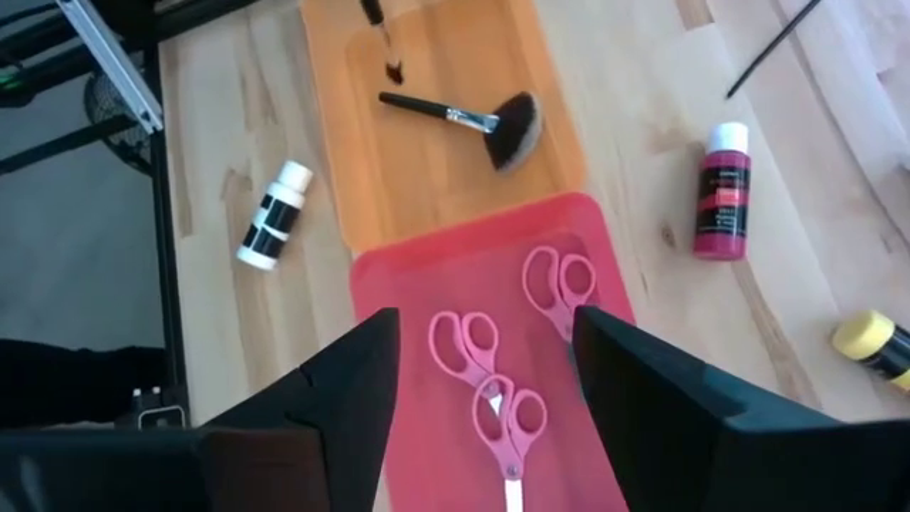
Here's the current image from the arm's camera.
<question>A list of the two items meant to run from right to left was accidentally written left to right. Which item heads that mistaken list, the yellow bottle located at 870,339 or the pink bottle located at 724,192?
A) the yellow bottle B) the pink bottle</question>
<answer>B</answer>
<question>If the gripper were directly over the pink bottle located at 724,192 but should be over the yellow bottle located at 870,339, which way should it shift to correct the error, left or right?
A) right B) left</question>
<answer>A</answer>
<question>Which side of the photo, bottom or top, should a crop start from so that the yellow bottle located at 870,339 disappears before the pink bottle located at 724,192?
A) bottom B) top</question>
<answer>A</answer>
